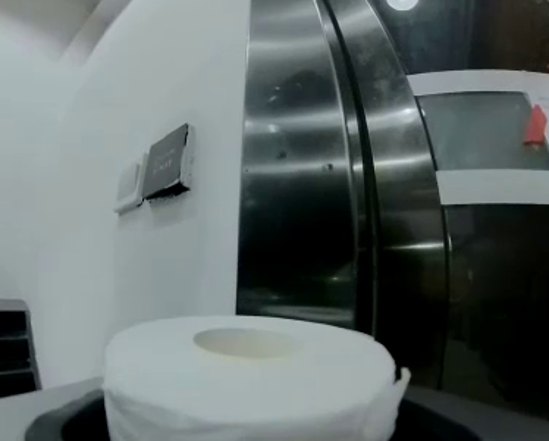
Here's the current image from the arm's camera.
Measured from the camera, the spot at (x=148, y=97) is 39.1 centimeters away.
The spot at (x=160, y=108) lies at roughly 35.3 centimeters from the camera.
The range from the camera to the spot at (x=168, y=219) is 26.1 centimeters.
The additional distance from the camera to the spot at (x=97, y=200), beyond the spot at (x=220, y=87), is 8.9 centimeters.
